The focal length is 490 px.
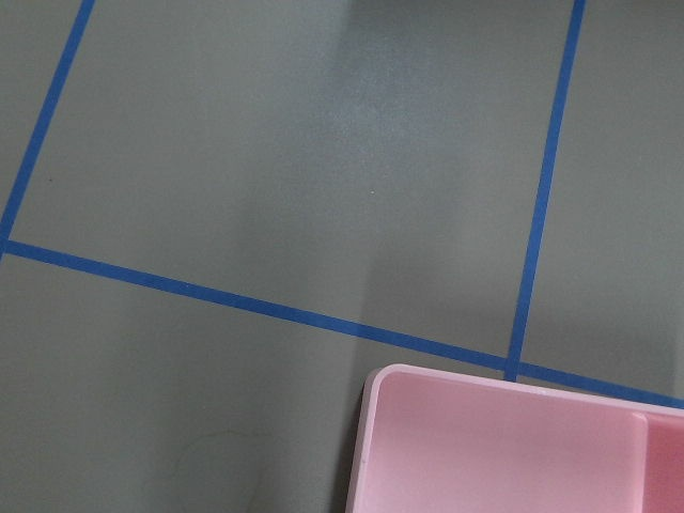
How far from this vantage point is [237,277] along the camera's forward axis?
37.9 centimetres

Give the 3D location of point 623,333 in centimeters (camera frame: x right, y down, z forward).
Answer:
(22.3, 6.3, 39.3)

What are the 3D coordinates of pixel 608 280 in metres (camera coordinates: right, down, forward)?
(0.214, 0.021, 0.398)

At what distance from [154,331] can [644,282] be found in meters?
0.39

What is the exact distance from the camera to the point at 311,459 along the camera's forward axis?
0.36 metres

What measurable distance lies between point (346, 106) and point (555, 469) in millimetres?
326

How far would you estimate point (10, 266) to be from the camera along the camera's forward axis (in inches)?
14.54

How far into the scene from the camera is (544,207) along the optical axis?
402 mm

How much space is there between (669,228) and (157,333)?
1.371ft

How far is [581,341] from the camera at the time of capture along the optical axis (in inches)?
15.33

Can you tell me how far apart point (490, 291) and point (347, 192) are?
137 mm

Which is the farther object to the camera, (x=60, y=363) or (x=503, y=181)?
(x=503, y=181)

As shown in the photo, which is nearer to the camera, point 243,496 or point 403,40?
point 243,496

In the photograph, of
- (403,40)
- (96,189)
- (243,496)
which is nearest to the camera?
(243,496)

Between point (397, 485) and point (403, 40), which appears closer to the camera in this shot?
point (397, 485)

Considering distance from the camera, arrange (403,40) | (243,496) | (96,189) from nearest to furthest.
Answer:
(243,496) < (96,189) < (403,40)

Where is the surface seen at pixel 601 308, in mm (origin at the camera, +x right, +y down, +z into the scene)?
(206, 43, 394)

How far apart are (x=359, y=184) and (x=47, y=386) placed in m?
0.28

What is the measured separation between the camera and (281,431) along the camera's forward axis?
1.200ft

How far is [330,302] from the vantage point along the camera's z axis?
1.249 feet

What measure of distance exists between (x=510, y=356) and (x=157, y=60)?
36.6 cm

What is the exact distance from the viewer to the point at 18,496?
1.142ft

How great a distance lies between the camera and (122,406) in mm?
361
